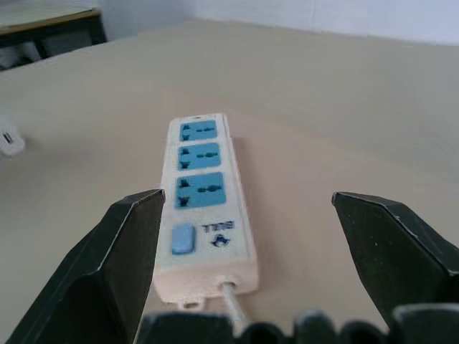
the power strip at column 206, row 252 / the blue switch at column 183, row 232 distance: 2 centimeters
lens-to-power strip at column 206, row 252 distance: 15 centimeters
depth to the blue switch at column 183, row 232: 16 centimeters
